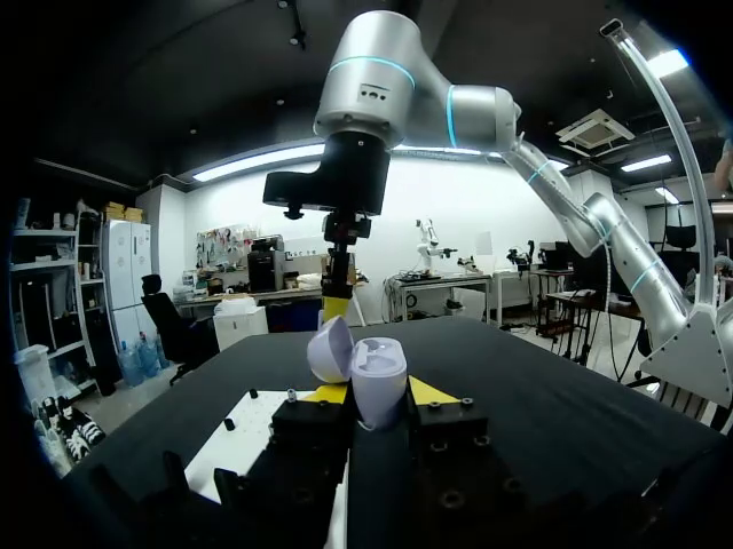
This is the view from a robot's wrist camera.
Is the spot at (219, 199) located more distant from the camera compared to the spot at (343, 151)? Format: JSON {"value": true}
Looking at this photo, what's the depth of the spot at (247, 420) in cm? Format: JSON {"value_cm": 23}
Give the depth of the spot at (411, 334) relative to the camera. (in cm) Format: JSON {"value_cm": 58}
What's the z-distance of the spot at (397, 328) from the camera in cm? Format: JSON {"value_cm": 64}
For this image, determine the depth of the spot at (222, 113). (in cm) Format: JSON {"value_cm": 202}
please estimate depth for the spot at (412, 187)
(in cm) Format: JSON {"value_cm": 309}
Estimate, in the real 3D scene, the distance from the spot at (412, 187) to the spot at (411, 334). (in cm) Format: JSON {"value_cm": 294}
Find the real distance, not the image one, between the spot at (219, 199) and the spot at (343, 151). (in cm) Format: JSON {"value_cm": 386}
